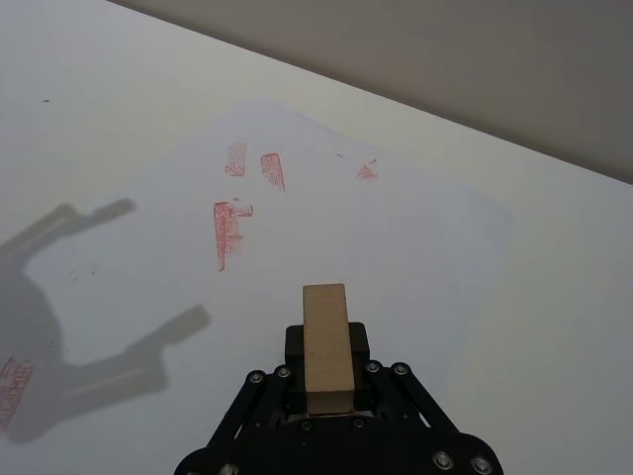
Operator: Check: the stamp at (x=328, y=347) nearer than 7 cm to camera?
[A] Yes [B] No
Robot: B
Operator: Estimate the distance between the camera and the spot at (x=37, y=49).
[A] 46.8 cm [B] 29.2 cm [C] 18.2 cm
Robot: B
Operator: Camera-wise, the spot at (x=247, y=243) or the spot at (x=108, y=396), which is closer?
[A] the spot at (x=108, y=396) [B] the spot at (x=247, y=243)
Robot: A
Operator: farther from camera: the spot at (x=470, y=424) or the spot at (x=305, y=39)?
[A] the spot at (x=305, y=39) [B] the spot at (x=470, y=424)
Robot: A
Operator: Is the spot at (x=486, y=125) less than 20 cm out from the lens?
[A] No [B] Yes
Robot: A
